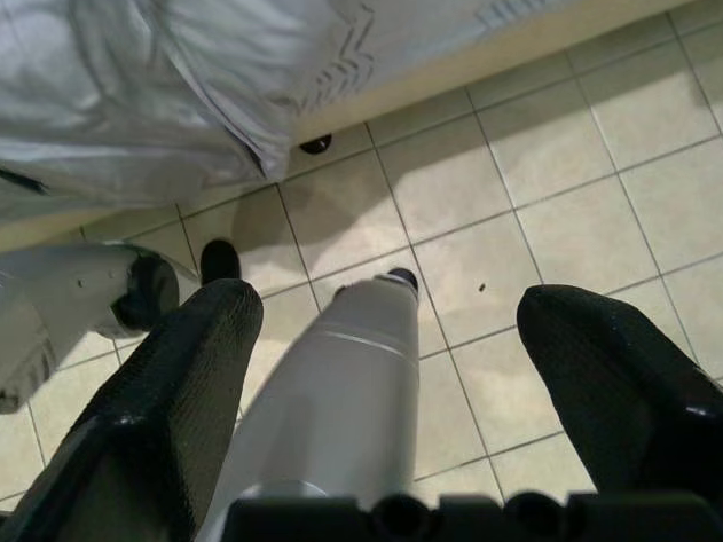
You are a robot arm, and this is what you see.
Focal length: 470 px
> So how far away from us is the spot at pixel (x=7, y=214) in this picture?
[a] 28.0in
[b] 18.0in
b
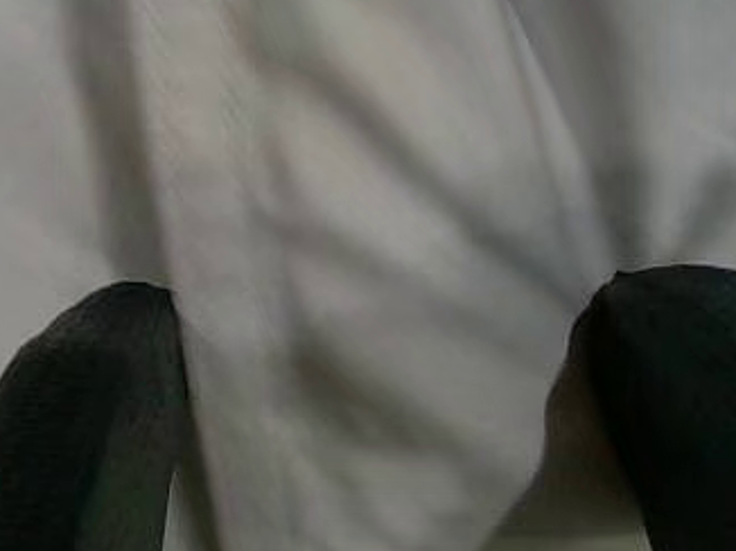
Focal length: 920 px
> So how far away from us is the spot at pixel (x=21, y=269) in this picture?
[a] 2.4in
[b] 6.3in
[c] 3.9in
c
